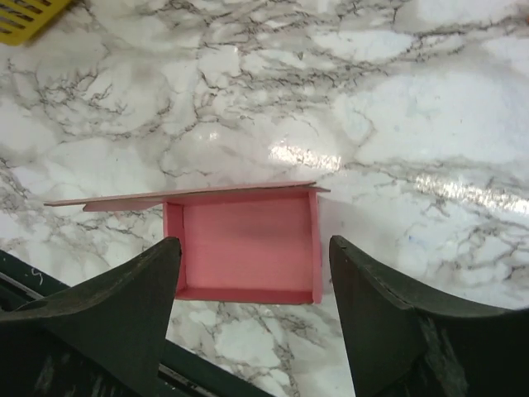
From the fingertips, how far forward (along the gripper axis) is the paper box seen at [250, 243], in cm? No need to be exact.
7 cm
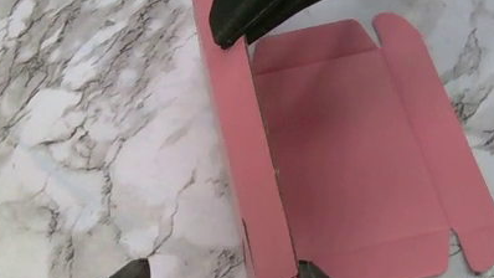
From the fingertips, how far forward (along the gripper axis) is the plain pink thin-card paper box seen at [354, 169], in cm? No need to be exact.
10 cm
